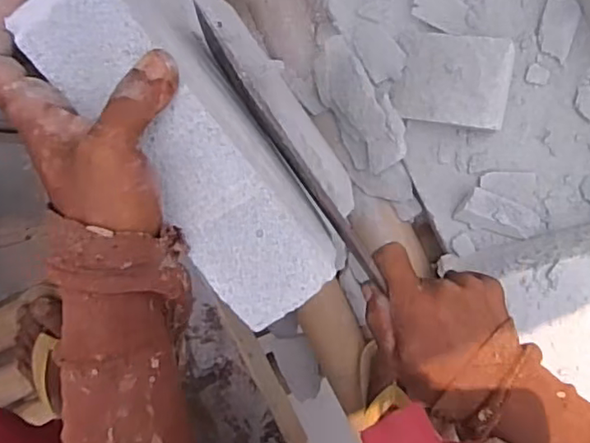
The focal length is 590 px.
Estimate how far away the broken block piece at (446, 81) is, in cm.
51.8
